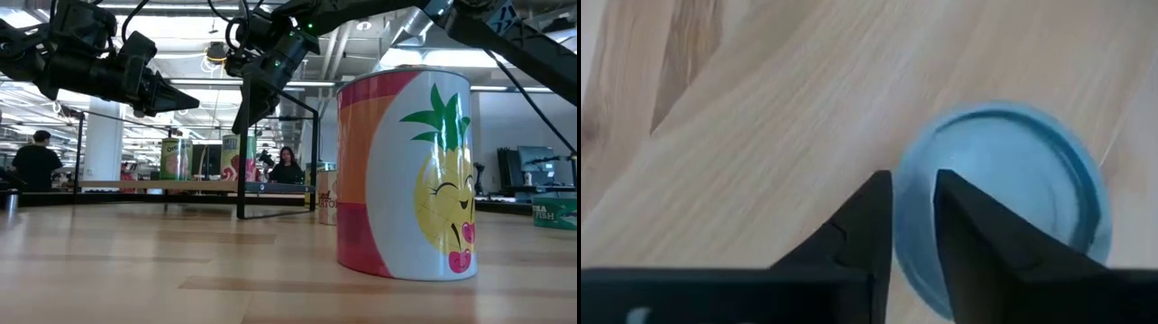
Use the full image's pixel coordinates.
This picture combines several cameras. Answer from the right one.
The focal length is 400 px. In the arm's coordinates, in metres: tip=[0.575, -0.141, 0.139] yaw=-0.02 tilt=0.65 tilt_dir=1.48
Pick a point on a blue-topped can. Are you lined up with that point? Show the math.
Blue-topped can: at (1019, 187)
Where the gripper would land if lowered vertically: (915, 187)
Gap right in the picture ≈ 0.030 m
Gap up in the picture ≈ 0.001 m
Picture right, in the arm's axes = (cos(yaw), sin(yaw)) = (cos(-0.02), sin(-0.02)) = (1.000, -0.020)
Picture up, in the arm's axes = (-sin(yaw), cos(yaw)) = (0.020, 1.000)
Move = gap right × picture right + gap up × picture up = 0.030 × (1.000, -0.020) + 0.001 × (0.020, 1.000) = (0.030, 0.000) m
Target = tip + move = (0.575, -0.141) + (0.030, 0.000) = (0.605, -0.141) m
Distance to move = √(0.030² + 0.000²) = 0.030 m
Lined up (within 0.02 m)? 0.030 ≥ 0.02, so no
